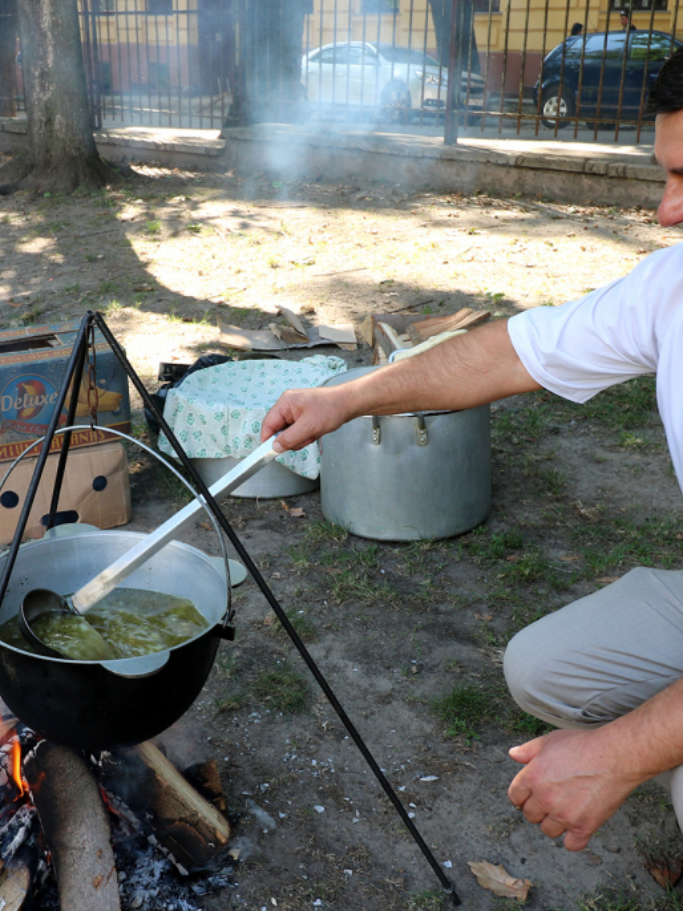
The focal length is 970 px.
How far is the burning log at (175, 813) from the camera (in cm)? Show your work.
Edge pixels: (132, 748), (226, 844)
Actual size ≈ 33.9 cm
Size in pixels = √((226 - 132)² + (844 - 748)²) = 134 px
Depth = focal length · actual size / size in pixels = 970 · 33.9 / 134 = 245.4 cm
